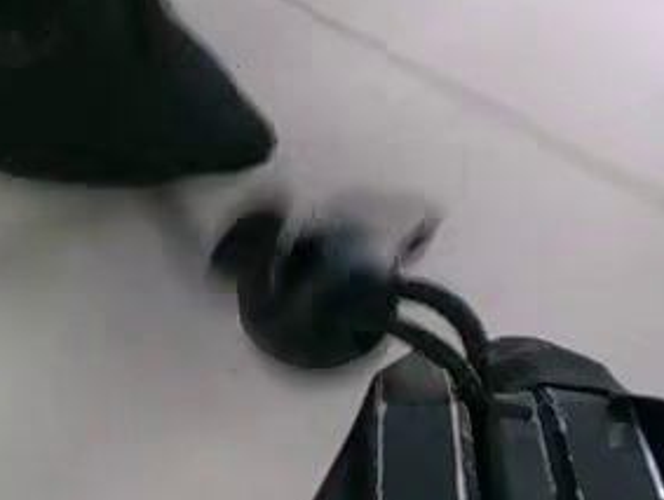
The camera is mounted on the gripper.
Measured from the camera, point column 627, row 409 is 7.3 cm away.
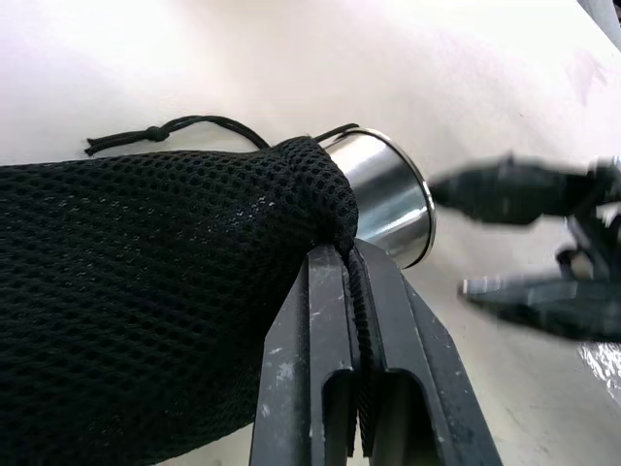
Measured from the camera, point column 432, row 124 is 24.2 cm away.
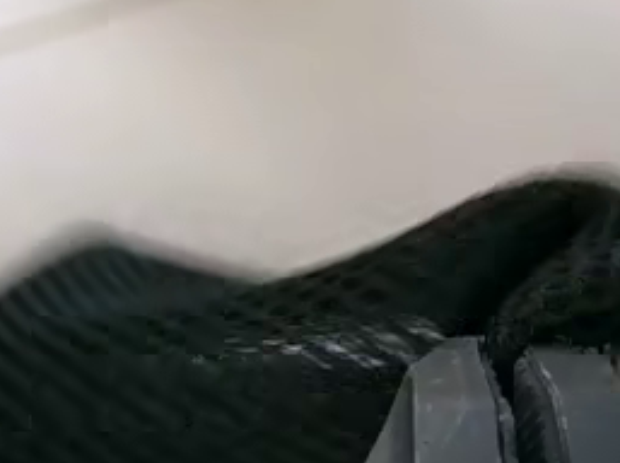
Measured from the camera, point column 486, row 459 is 7.0 cm away.
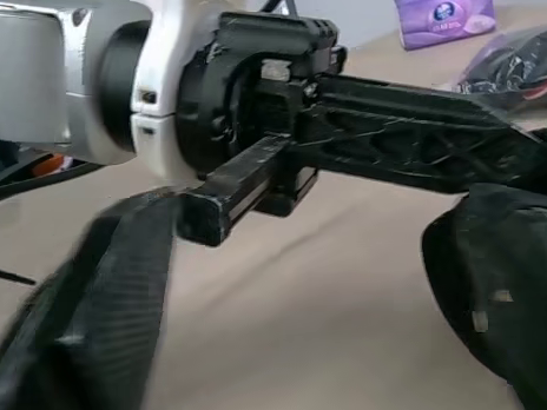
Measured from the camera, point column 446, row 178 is 12.5 cm away.
